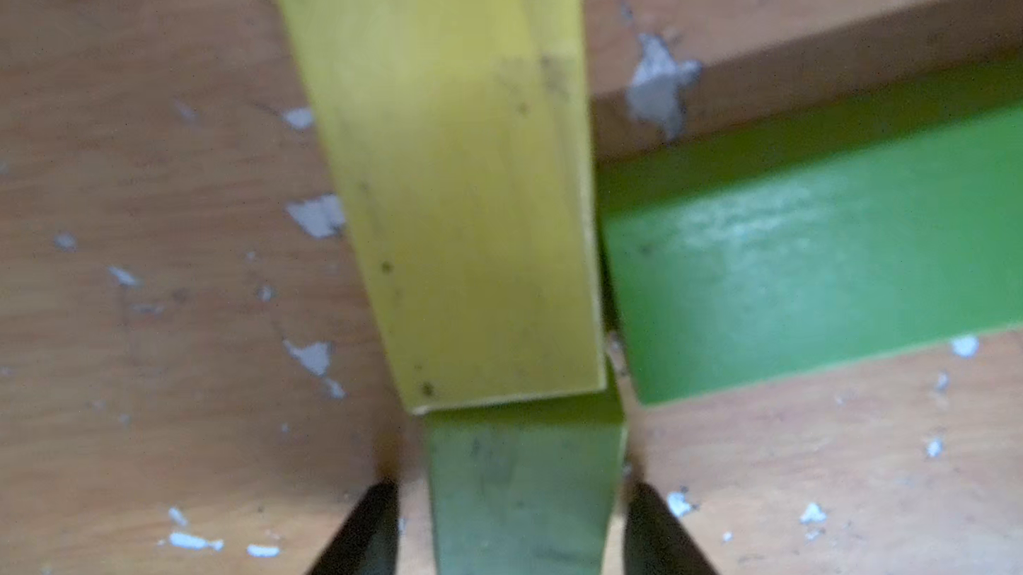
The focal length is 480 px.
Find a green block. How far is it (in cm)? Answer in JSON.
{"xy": [516, 513], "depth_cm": 7.1}
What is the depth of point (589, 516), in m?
0.072
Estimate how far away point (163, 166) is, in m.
0.064
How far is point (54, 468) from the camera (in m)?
0.090
